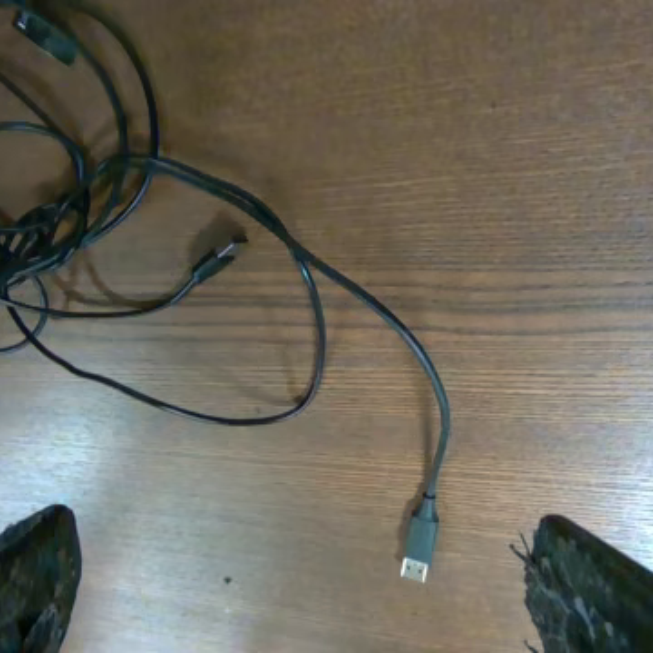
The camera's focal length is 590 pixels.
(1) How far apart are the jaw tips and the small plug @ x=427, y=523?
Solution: 217 millimeters
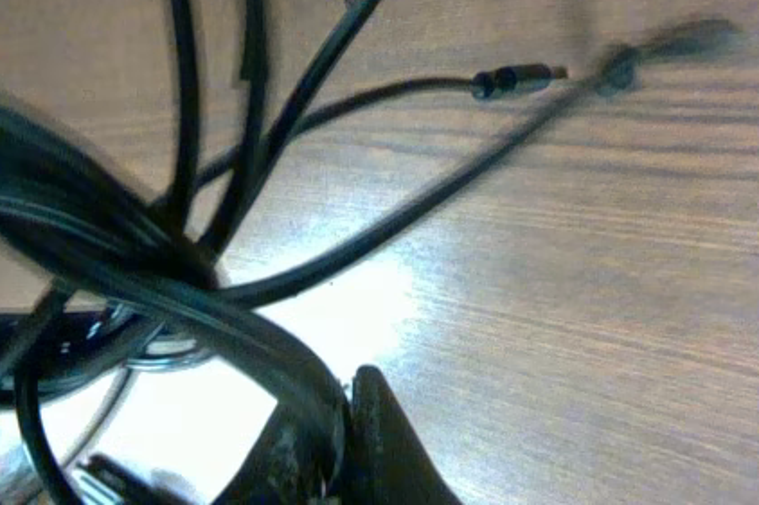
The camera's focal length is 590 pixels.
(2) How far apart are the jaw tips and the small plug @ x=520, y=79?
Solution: 162 millimeters
